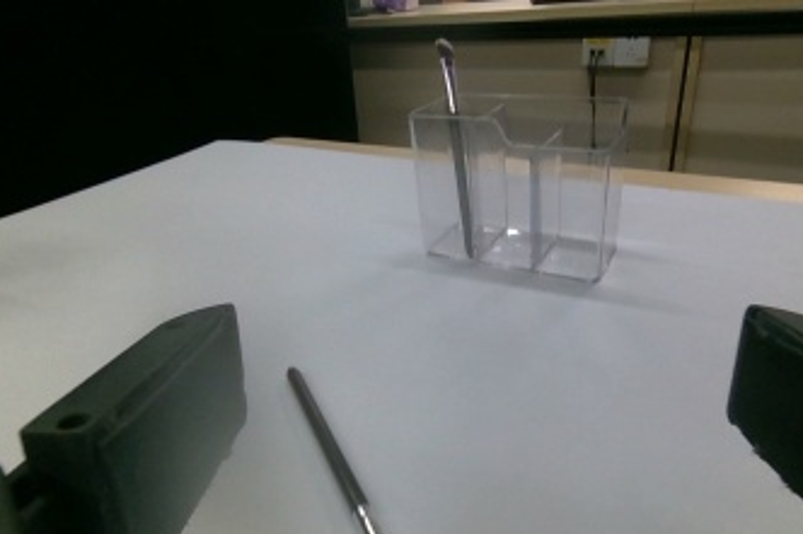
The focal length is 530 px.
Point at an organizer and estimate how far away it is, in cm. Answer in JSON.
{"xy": [516, 158], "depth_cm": 31.2}
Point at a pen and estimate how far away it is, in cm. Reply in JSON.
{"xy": [318, 421], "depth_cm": 24.1}
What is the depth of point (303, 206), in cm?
48.4
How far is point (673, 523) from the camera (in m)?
0.189
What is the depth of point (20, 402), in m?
0.279
